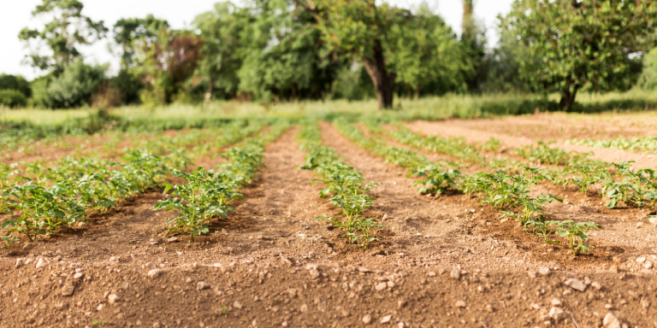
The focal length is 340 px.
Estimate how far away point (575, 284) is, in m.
2.326
